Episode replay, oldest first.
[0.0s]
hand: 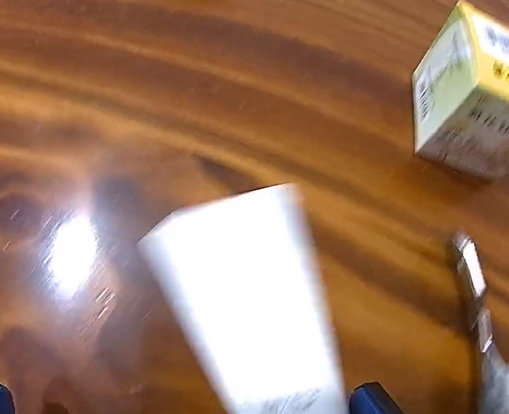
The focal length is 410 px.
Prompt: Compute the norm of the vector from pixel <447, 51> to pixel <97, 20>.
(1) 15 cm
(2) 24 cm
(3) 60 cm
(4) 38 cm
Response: 1

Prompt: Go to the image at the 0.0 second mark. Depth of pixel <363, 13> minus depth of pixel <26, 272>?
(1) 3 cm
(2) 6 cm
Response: 2

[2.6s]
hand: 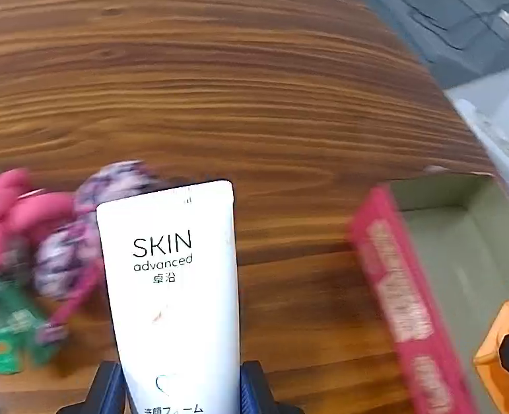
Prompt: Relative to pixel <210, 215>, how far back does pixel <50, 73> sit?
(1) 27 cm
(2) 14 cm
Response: 1

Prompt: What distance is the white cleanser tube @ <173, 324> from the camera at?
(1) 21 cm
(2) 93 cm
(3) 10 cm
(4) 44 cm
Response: 3

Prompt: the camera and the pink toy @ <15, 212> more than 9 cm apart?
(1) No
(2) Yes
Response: 2

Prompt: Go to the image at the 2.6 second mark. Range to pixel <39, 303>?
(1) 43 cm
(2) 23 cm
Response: 2

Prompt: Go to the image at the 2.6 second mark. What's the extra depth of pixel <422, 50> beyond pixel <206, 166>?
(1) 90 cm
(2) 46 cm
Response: 1

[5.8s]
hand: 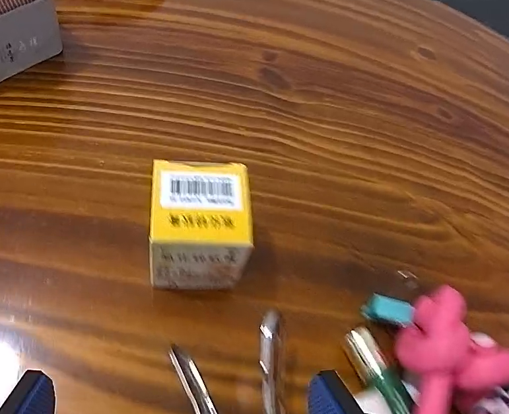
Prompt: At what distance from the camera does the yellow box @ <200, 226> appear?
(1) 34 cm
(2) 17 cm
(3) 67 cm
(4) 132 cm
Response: 2

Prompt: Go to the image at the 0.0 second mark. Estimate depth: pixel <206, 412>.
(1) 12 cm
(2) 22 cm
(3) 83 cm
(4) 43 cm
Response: 1

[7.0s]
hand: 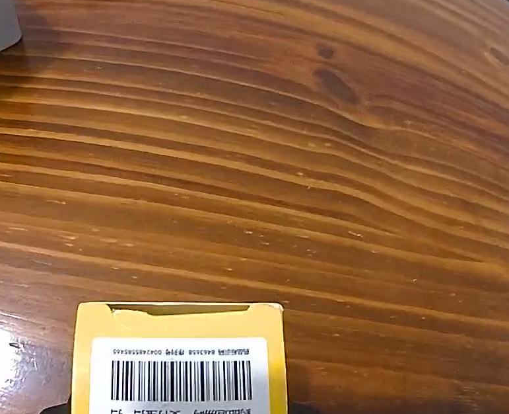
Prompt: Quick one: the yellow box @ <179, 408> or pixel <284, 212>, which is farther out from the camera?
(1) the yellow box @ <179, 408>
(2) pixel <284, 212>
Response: 2

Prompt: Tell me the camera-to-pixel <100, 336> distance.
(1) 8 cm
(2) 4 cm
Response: 1

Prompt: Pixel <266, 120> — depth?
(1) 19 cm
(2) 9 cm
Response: 1

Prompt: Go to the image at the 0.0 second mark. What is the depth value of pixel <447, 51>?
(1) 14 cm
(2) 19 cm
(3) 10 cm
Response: 1

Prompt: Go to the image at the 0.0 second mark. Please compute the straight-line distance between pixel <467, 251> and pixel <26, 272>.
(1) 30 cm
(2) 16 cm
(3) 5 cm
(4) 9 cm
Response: 2

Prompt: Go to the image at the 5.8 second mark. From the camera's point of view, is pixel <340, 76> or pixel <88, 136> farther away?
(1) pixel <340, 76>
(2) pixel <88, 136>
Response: 1

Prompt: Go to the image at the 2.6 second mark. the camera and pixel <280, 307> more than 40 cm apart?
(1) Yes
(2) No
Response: 2

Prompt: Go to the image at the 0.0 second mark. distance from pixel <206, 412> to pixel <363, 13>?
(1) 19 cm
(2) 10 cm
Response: 1

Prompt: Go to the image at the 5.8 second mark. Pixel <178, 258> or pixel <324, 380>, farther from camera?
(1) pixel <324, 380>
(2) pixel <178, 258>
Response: 2

